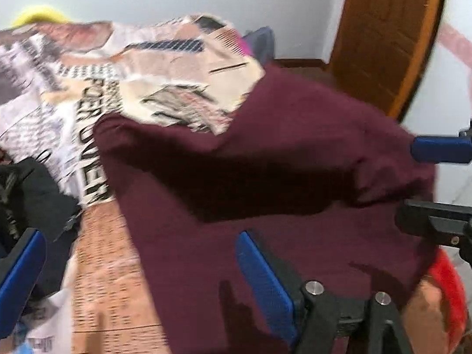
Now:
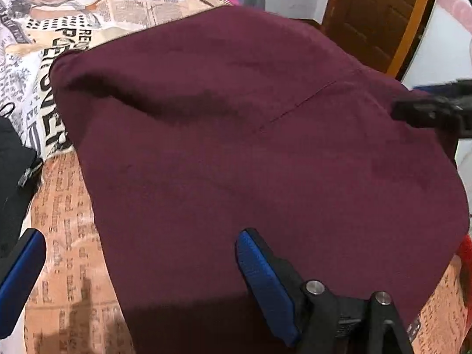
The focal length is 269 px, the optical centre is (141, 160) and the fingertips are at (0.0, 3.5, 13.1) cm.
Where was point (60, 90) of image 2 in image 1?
[106, 155]
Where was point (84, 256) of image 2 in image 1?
[125, 290]
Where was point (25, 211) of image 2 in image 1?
[70, 252]
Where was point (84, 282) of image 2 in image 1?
[126, 311]
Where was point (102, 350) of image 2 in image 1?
out of view
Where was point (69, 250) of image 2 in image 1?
[112, 285]
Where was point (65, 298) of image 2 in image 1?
[109, 323]
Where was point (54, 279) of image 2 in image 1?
[99, 308]
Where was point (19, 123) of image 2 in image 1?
[56, 169]
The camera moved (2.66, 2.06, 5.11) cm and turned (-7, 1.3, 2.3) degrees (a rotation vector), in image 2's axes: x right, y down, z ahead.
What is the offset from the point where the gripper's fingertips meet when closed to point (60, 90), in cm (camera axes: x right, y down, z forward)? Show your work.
Match in image 1: (106, 155)
Lens distortion: too large to triangulate
Depth: about 21.7 cm
Right of the camera: about -6.9 cm
Down from the camera: about -5.9 cm
From the fingertips = (right, down, depth) - fingertips = (-6.9, -5.9, 21.7) - (0.0, 3.5, 13.1) = (-6.9, -9.4, 8.6) cm
Between the fingers? no
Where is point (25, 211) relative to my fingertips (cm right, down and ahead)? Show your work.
Match in image 1: (70, 252)
Lens distortion: too large to triangulate
Depth: about 22.5 cm
Right of the camera: about -10.5 cm
Down from the camera: about 4.7 cm
From the fingertips = (right, down, depth) - fingertips = (-10.5, 4.7, 22.5) - (0.0, 3.5, 13.1) = (-10.5, 1.2, 9.4) cm
Between the fingers? no
